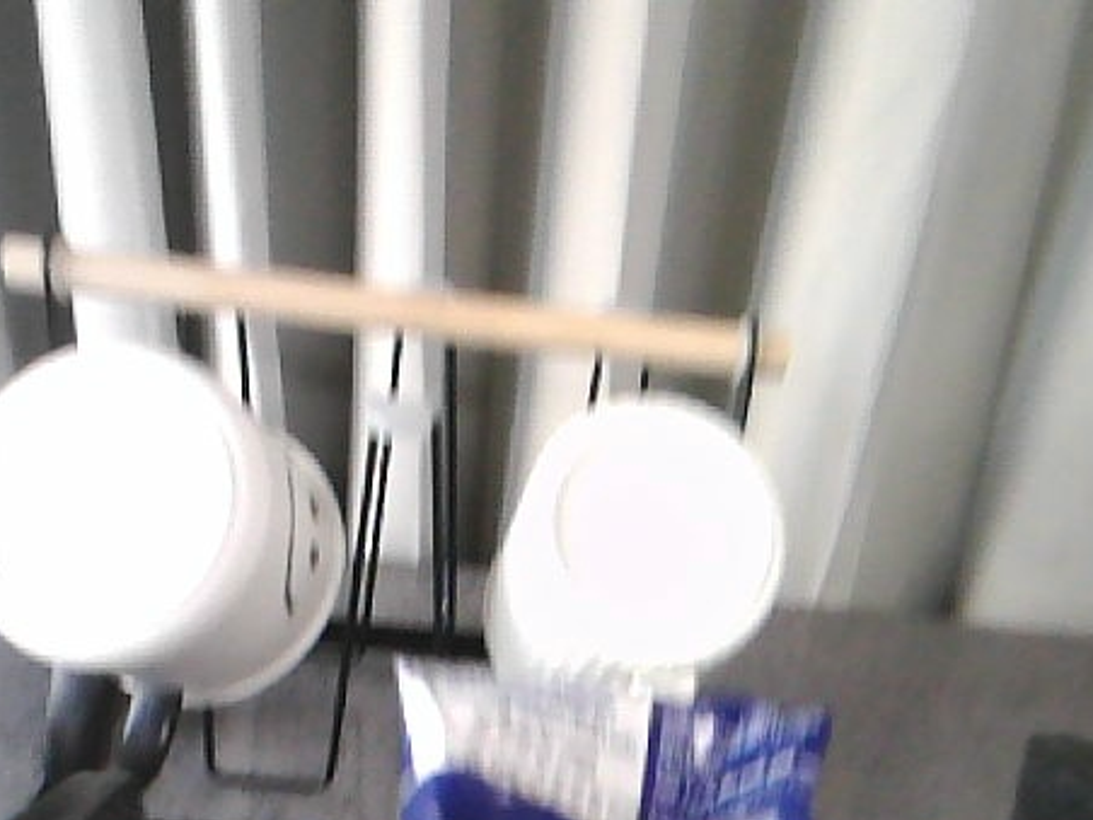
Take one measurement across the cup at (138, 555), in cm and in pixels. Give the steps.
True span ≈ 8.8 cm
Edges: (104, 672), (196, 363)
Apparent span = √((196 - 104)² + (672 - 363)²) = 322 px
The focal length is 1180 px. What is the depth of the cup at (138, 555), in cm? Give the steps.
Distance from the camera = focal length × true span / apparent span = 1180 × 8.8 / 322 = 32.2 cm
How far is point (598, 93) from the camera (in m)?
0.477
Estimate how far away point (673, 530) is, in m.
0.326
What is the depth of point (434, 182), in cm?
49.0
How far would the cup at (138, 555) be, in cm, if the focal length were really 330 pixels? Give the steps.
Distance from the camera = focal length × true span / apparent span = 330 × 8.8 / 322 = 9.0 cm
